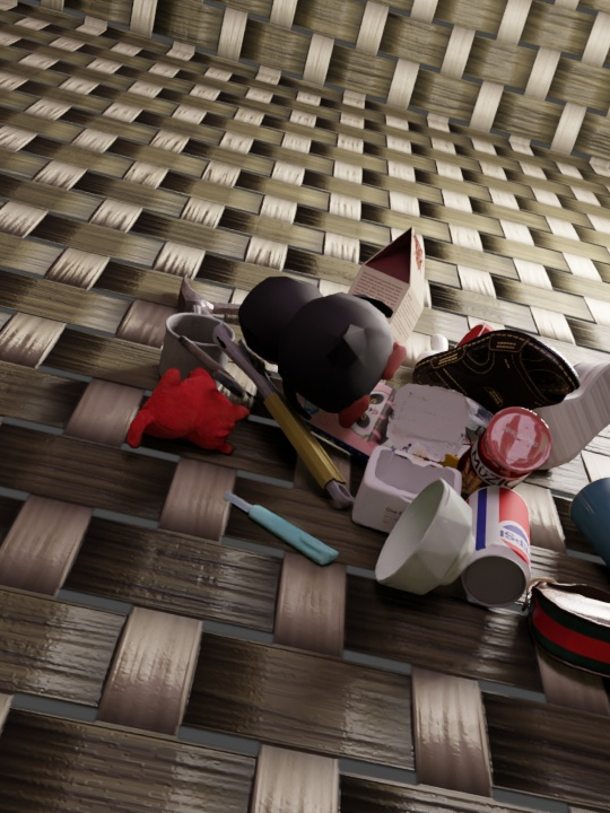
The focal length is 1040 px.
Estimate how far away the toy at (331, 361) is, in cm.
117.3
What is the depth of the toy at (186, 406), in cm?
110.9
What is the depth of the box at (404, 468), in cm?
112.0
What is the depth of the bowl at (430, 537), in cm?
100.3
